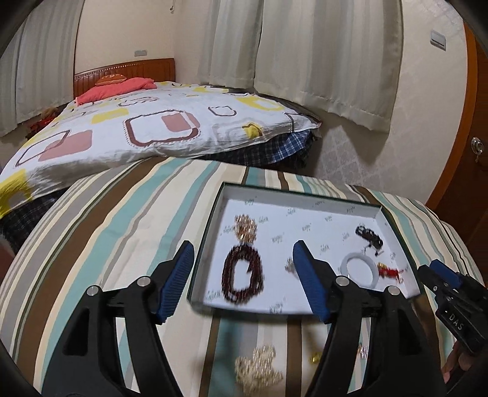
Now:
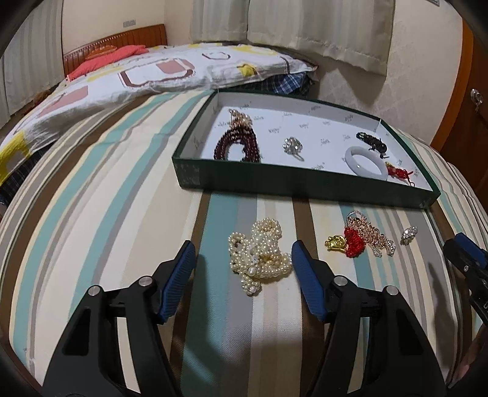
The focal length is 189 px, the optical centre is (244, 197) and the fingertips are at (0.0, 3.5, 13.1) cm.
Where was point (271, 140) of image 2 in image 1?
[274, 255]
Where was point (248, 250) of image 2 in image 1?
[250, 375]
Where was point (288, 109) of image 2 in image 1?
[292, 204]
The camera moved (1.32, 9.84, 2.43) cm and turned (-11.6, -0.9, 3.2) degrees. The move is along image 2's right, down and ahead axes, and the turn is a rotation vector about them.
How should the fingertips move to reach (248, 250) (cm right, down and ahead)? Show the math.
Same point in image 1: (250, 375)
Lens distortion: too large to triangulate
Estimated depth ~ 12.0 cm
Right of the camera = (x - centre x) * depth / focal length = (248 - 244) * 12.0 / 189 = 0.3 cm
Down from the camera = (y - centre y) * depth / focal length = (250 - 197) * 12.0 / 189 = 3.4 cm
Offset = (right, down, depth) - fingertips = (0.3, 3.4, 12.0) - (0.0, 3.5, 13.1) = (0.3, -0.1, -1.1) cm
If I closed now, would that point be between the fingertips? yes
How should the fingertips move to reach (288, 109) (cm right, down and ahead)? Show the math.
Same point in image 1: (292, 204)
Lens distortion: too large to triangulate
Estimated depth ~ 30.4 cm
Right of the camera ~ 7.8 cm
Down from the camera ~ -15.7 cm
Offset = (right, down, depth) - fingertips = (7.8, -15.7, 30.4) - (0.0, 3.5, 13.1) = (7.8, -19.2, 17.3) cm
If I closed now, would that point be between the fingertips? no
